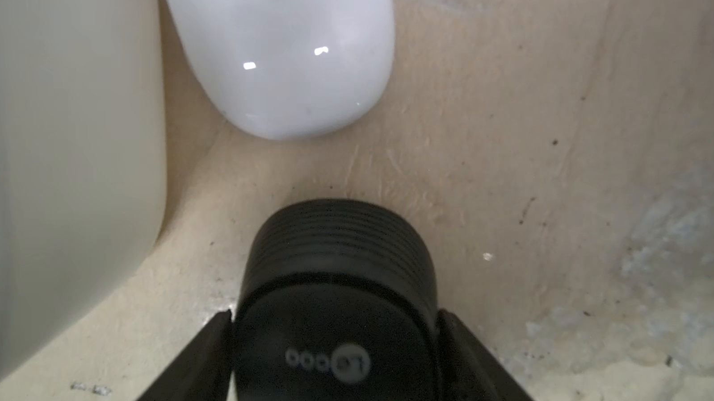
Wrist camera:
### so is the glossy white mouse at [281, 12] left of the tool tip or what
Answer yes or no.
yes

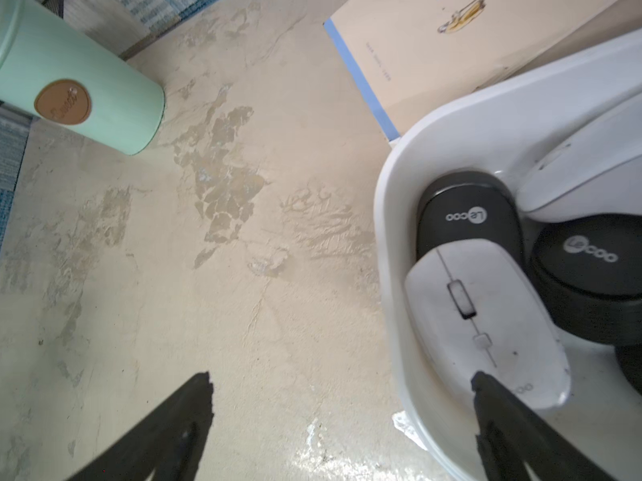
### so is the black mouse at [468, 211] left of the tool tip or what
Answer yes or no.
no

